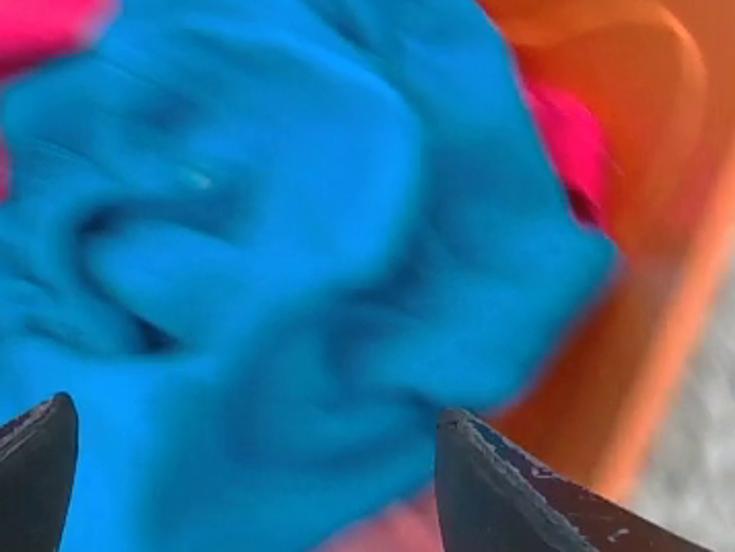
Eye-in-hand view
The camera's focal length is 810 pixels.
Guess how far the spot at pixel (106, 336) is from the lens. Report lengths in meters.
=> 0.241 m.
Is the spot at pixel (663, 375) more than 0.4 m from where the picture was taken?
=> No.
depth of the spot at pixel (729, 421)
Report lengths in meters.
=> 0.388 m.
